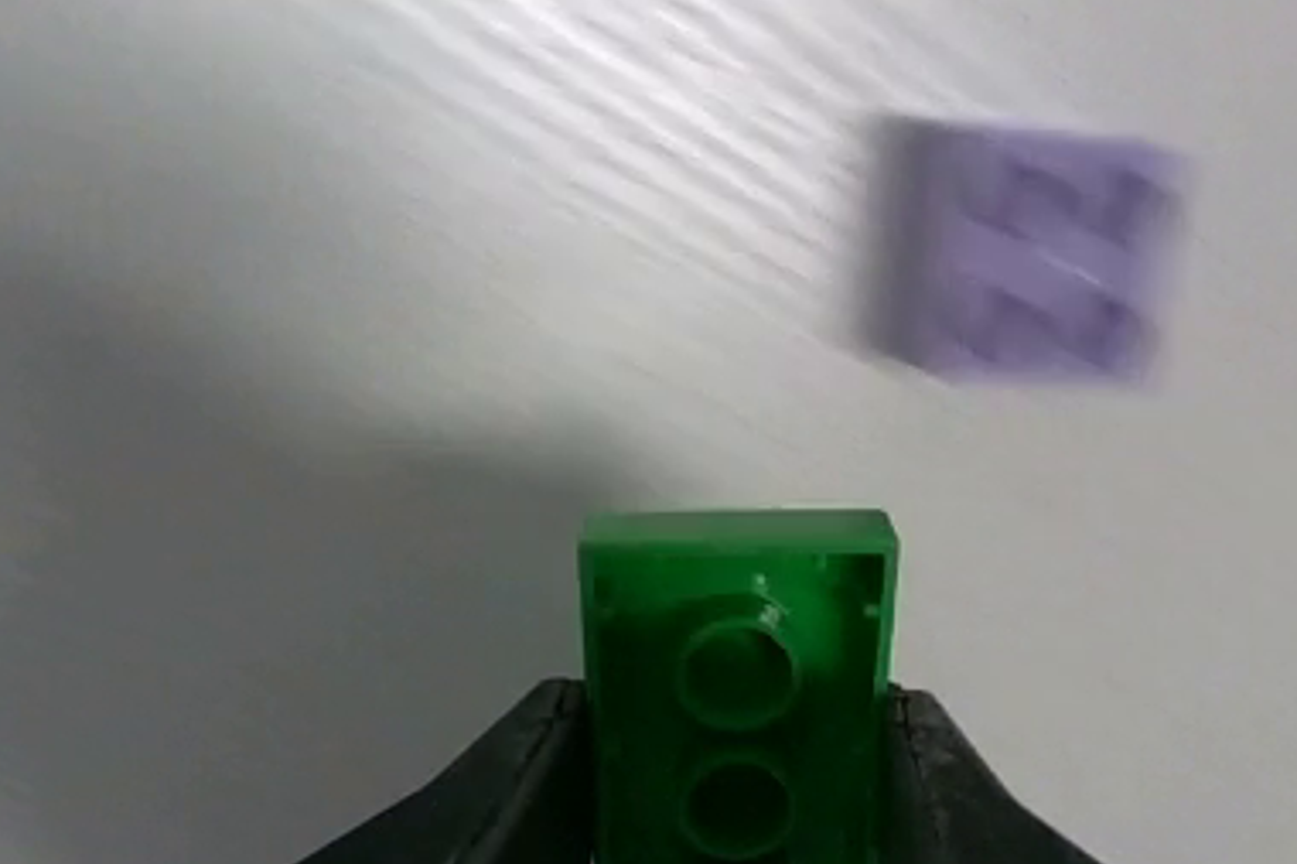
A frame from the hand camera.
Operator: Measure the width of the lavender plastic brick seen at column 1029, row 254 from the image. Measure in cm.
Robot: 3.4 cm
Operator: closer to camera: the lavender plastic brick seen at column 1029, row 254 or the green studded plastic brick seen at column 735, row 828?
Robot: the green studded plastic brick
